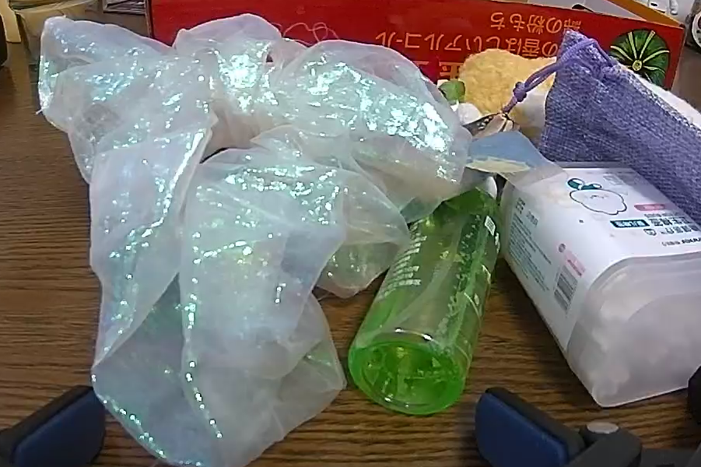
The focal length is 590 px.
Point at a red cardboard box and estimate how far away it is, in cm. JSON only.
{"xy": [376, 22], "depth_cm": 28.3}
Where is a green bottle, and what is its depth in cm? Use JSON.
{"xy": [426, 306], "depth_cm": 15.0}
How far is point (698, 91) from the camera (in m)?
0.414
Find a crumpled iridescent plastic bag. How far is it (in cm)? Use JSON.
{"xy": [236, 213], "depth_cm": 13.4}
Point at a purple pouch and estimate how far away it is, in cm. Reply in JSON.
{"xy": [687, 173], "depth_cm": 15.7}
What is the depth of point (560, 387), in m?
0.165
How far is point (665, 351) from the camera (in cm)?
14.7
